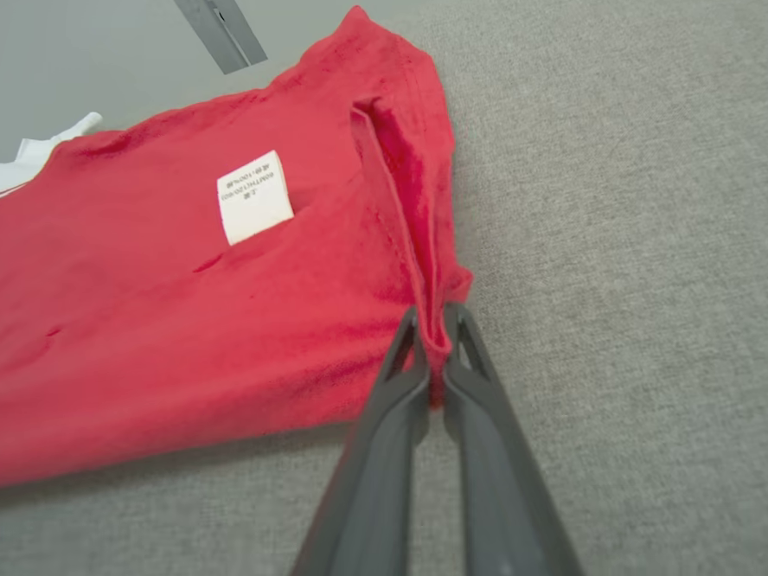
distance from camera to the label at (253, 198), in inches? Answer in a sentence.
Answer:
In this image, the depth of the label at (253, 198) is roughly 5.9 inches.
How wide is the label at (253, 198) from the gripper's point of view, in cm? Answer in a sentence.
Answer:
A grasp on the label at (253, 198) requires a jaw opening of about 2.5 centimeters.
